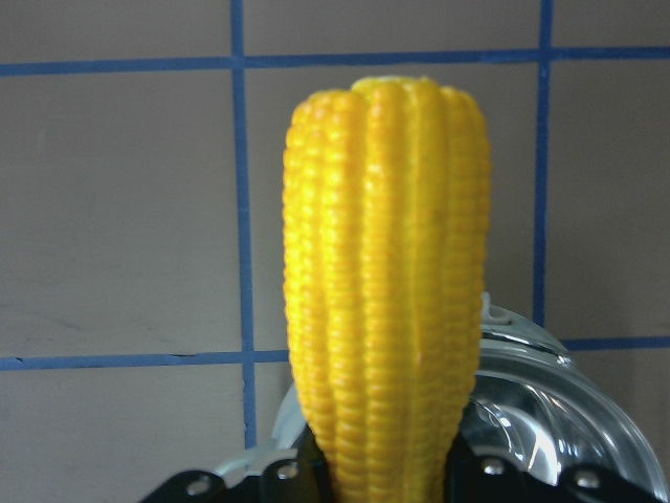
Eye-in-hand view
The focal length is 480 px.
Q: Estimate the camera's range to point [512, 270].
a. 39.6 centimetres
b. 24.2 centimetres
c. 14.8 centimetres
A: a
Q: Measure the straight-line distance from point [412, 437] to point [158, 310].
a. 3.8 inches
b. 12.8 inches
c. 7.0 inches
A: b
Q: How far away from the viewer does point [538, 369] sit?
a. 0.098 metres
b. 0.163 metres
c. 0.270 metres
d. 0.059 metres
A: c
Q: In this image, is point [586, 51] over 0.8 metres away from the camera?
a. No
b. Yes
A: a
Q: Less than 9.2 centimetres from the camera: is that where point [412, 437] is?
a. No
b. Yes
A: a
